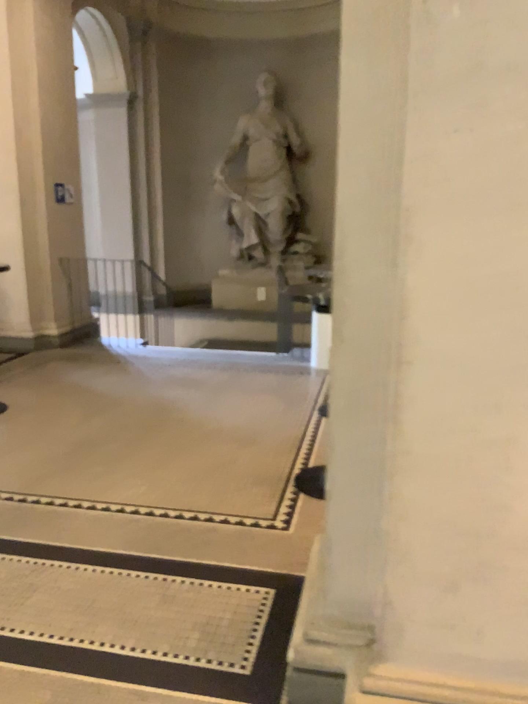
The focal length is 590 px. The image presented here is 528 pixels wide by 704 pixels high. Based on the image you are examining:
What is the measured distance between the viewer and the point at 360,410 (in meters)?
1.68

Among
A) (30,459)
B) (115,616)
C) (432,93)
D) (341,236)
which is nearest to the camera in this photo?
(432,93)

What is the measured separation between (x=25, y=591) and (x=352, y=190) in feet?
6.71

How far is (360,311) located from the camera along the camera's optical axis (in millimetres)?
1619

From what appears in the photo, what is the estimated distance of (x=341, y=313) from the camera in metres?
1.63

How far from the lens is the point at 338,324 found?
1.64 meters

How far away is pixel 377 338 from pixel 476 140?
22.0 inches

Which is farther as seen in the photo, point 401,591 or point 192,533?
point 192,533

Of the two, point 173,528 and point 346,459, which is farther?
point 173,528

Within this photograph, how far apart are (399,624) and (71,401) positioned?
3.74 meters

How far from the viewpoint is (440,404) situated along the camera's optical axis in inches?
57.2

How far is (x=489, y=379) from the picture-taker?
1.42m

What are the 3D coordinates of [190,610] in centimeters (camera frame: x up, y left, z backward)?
(-101, 29, -229)

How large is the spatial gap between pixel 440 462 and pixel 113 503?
84.2 inches

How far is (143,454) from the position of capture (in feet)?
12.4

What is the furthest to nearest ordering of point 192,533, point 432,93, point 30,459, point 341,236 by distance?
1. point 30,459
2. point 192,533
3. point 341,236
4. point 432,93

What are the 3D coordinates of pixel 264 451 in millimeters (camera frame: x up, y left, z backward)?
(-651, 7, -3816)

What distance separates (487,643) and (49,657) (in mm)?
1456

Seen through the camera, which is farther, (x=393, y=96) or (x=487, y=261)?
(x=393, y=96)

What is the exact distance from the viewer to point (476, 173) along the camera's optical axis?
1324 mm

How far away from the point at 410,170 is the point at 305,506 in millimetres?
2086

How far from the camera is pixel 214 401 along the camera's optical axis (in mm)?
4816

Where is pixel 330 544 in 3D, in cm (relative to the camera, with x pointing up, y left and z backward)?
(-59, -20, -178)
